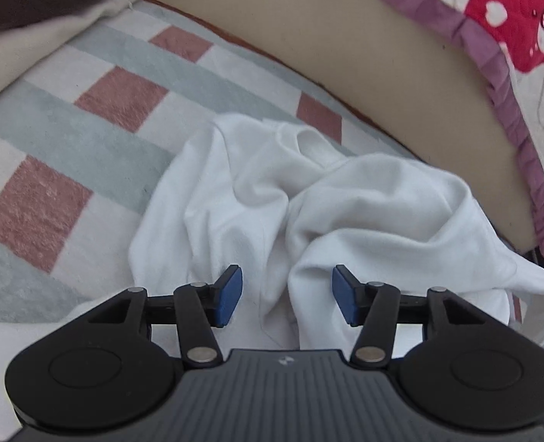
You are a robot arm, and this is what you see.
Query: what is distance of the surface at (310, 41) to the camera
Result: About 346 millimeters from the camera.
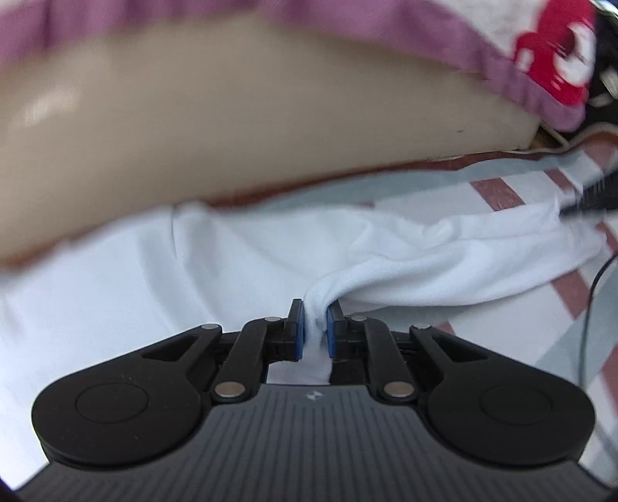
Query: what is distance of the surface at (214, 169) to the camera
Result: About 276 millimeters from the camera.
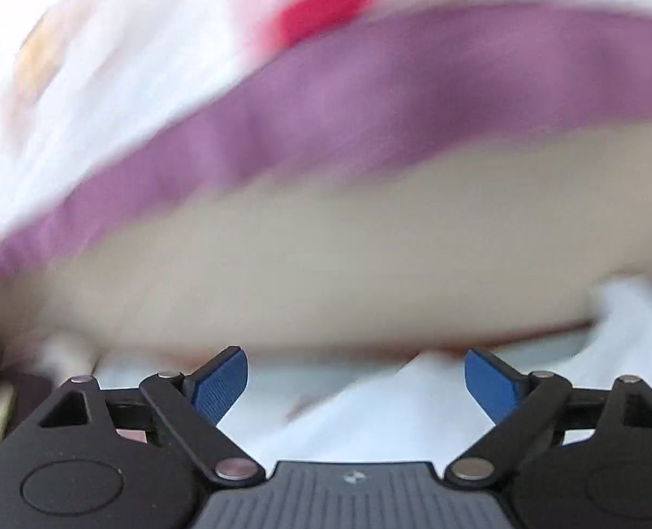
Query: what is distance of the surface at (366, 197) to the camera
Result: About 225 millimeters from the camera.
